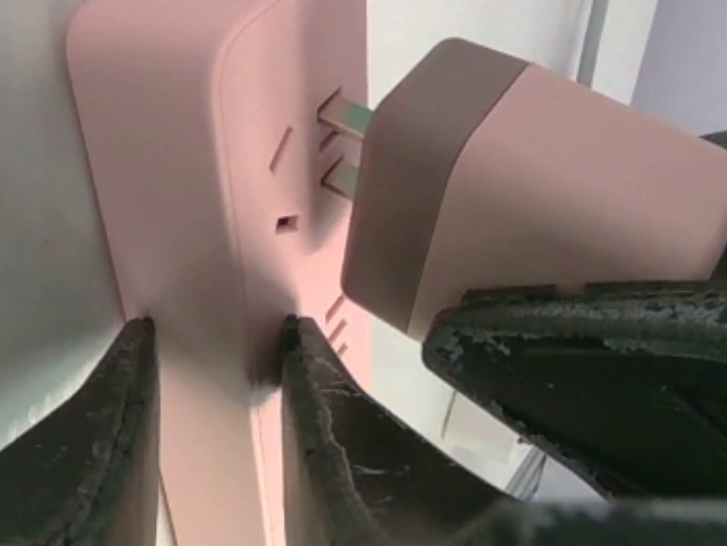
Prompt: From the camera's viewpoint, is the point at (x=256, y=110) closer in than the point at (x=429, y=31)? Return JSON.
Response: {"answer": true}

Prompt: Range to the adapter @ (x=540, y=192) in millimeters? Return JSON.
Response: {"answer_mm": 115}

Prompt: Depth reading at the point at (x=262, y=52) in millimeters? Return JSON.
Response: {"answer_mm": 115}

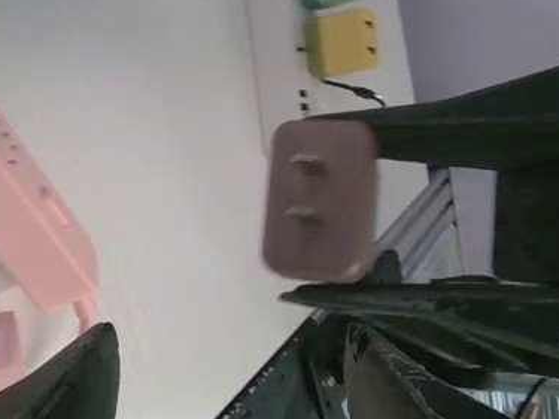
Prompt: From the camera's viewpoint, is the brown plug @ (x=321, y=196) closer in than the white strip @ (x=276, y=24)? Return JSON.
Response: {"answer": true}

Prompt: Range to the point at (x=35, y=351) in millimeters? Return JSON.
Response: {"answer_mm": 299}

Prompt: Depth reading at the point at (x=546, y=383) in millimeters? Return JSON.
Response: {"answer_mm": 190}

